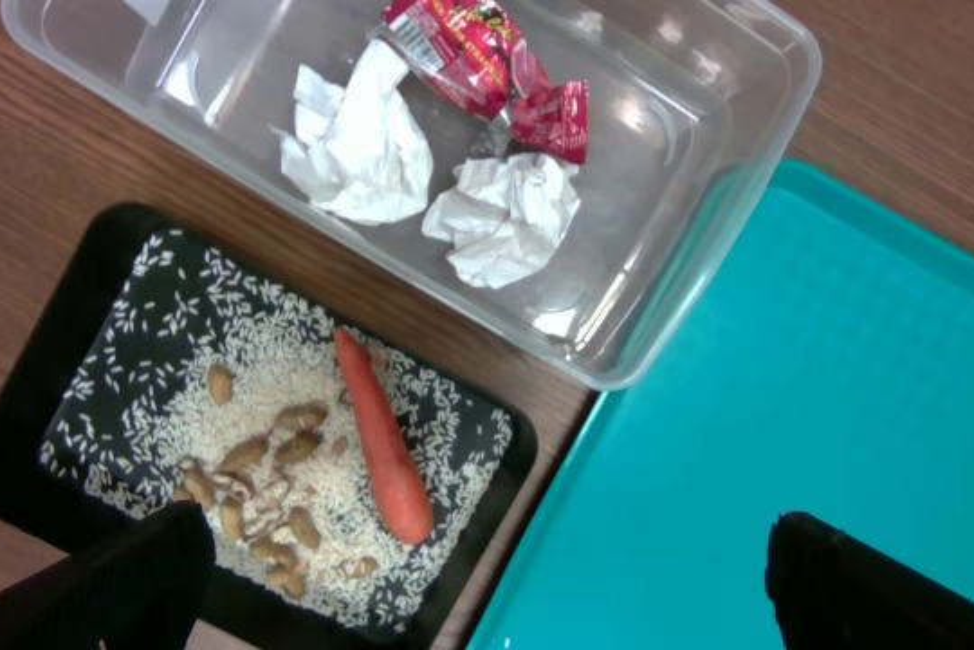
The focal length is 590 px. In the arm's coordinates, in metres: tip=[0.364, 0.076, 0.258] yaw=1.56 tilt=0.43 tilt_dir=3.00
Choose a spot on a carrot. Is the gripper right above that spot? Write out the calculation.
Carrot: pixel (401, 490)
Going straight down, the gripper lands at: (465, 370)
Gap right in the image: about -0.036 m
Gap up in the image: about -0.064 m
Image right, in the arm's axes = (cos(yaw), sin(yaw)) = (cos(1.56), sin(1.56)) = (0.011, 1.000)
Image up, in the arm's axes = (-sin(yaw), cos(yaw)) = (-1.000, 0.011)
Move = gap right * image right + gap up * image up = -0.036 * (0.011, 1.000) + (-0.064) * (-1.000, 0.011) = (0.064, -0.037) m
Goal = tip + move = (0.364, 0.076) + (0.064, -0.037) = (0.428, 0.039) m
Length of the move = sqrt(0.064^2 + (-0.037)^2) = 0.074 m
Lined up (within 0.02 m)? 0.074 >= 0.02, so no
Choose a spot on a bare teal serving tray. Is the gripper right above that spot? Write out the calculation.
Bare teal serving tray: pixel (848, 398)
Going straight down, the gripper lands at: (465, 370)
Gap right in the image: about 0.241 m
Gap up in the image: about -0.016 m
Image right, in the arm's axes = (cos(yaw), sin(yaw)) = (cos(1.56), sin(1.56)) = (0.011, 1.000)
Image up, in the arm's axes = (-sin(yaw), cos(yaw)) = (-1.000, 0.011)
Move = gap right * image right + gap up * image up = 0.241 * (0.011, 1.000) + (-0.016) * (-1.000, 0.011) = (0.019, 0.241) m
Goal = tip + move = (0.364, 0.076) + (0.019, 0.241) = (0.383, 0.317) m
Length of the move = sqrt(0.019^2 + 0.241^2) = 0.242 m
Lined up (within 0.02 m)? 0.242 >= 0.02, so no
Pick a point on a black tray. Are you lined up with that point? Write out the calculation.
Black tray: pixel (11, 488)
Going straight down, the gripper lands at: (465, 370)
Gap right in the image: about -0.268 m
Gap up in the image: about -0.071 m
Image right, in the arm's axes = (cos(yaw), sin(yaw)) = (cos(1.56), sin(1.56)) = (0.011, 1.000)
Image up, in the arm's axes = (-sin(yaw), cos(yaw)) = (-1.000, 0.011)
Move = gap right * image right + gap up * image up = -0.268 * (0.011, 1.000) + (-0.071) * (-1.000, 0.011) = (0.068, -0.269) m
Goal = tip + move = (0.364, 0.076) + (0.068, -0.269) = (0.432, -0.193) m
Length of the move = sqrt(0.068^2 + (-0.269)^2) = 0.277 m
Lined up (within 0.02 m)? 0.277 >= 0.02, so no
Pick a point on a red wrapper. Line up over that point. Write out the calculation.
Red wrapper: pixel (457, 37)
Going straight down, the gripper lands at: (465, 370)
Gap right in the image: about -0.007 m
Gap up in the image: about 0.185 m
Image right, in the arm's axes = (cos(yaw), sin(yaw)) = (cos(1.56), sin(1.56)) = (0.011, 1.000)
Image up, in the arm's axes = (-sin(yaw), cos(yaw)) = (-1.000, 0.011)
Move = gap right * image right + gap up * image up = -0.007 * (0.011, 1.000) + 0.185 * (-1.000, 0.011) = (-0.185, -0.005) m
Goal = tip + move = (0.364, 0.076) + (-0.185, -0.005) = (0.179, 0.071) m
Length of the move = sqrt((-0.185)^2 + (-0.005)^2) = 0.185 m
Lined up before the move (within 0.02 m)? 0.185 >= 0.02, so no
